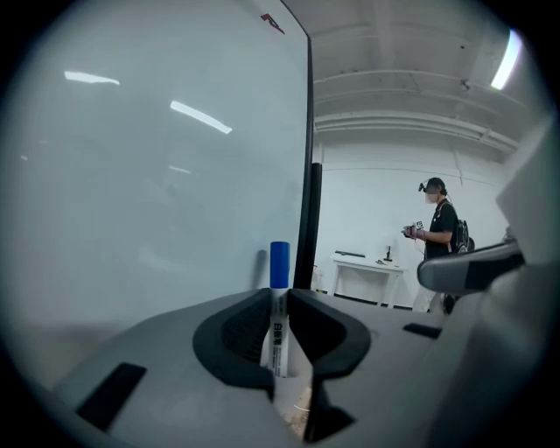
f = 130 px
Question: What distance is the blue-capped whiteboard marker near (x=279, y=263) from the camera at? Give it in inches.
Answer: Roughly 4.7 inches from the viewpoint.

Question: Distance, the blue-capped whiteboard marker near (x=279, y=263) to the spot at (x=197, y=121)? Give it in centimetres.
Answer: Close to 12.7 centimetres.

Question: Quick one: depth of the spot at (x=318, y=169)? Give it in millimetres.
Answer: About 200 millimetres from the camera.

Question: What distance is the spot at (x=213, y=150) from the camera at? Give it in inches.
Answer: Close to 3.0 inches.

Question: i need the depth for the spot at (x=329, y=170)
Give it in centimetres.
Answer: The camera is 221.0 centimetres from the spot at (x=329, y=170).

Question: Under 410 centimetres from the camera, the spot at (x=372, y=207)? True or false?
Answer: True.

